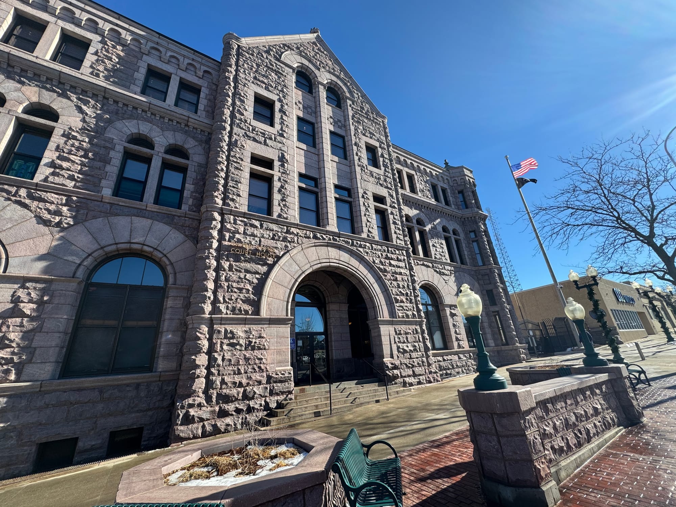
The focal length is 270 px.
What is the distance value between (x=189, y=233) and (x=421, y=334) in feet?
36.1

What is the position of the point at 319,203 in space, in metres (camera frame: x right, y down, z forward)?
(-0.90, -2.40, 12.93)

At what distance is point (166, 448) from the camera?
6746 mm

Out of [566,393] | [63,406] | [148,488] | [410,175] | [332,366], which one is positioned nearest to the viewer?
[148,488]

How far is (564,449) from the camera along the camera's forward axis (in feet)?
14.6

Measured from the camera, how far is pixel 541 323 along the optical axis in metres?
26.9

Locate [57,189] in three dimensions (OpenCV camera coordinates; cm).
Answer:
(-821, -188, 793)

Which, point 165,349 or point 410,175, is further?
point 410,175

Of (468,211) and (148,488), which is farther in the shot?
(468,211)

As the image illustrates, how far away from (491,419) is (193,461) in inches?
168

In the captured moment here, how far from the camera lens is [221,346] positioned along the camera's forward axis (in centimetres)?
816

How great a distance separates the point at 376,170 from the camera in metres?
16.1

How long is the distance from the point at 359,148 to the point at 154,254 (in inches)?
461

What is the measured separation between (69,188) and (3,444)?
6.52 meters

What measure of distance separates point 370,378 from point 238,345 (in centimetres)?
609

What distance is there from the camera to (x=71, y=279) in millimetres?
7398

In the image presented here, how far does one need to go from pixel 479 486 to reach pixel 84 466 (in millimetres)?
8158

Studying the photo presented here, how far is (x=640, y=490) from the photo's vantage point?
3.70m

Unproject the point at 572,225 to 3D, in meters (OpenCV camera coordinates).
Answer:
(10.41, -1.22, 11.98)

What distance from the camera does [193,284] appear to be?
8594 mm

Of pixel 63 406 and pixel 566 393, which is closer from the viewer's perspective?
pixel 566 393

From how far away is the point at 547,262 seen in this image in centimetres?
1898

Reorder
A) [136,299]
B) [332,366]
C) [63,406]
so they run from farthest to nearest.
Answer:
[332,366]
[136,299]
[63,406]
